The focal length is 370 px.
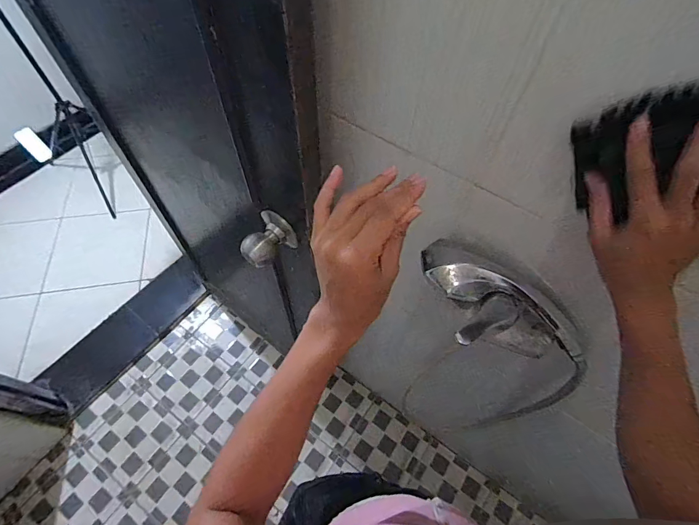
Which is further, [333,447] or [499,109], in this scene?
[333,447]

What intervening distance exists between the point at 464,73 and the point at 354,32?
0.406 feet

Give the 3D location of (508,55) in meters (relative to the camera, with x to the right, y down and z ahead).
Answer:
(0.137, -0.178, 0.317)

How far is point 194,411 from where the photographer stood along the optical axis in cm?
131.1

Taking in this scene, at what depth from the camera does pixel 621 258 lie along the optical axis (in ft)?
1.10

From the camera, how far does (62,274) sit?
61.66 inches

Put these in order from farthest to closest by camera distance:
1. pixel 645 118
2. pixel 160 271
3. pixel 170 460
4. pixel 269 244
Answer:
pixel 160 271 → pixel 170 460 → pixel 269 244 → pixel 645 118

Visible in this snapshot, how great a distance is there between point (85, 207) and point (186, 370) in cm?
92.1

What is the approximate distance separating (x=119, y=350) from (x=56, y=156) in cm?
109.9

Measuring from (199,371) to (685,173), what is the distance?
4.763 feet

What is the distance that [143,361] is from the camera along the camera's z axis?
1.41 meters

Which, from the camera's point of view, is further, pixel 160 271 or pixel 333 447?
pixel 160 271

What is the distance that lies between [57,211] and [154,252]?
0.51 metres

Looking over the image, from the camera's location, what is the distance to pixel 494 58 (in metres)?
0.33

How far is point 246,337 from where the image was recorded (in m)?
1.48

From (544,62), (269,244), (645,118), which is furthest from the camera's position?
(269,244)

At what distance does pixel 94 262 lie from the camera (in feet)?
5.25

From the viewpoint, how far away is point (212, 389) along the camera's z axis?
4.448ft

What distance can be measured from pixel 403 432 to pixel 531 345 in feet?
3.20

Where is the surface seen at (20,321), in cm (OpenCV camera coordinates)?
(-128.3, 22.9, 144.1)

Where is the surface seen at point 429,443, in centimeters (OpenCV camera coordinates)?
(28.5, 64.1, 131.1)

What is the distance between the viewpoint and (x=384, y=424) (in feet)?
4.39

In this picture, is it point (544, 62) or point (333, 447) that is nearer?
point (544, 62)
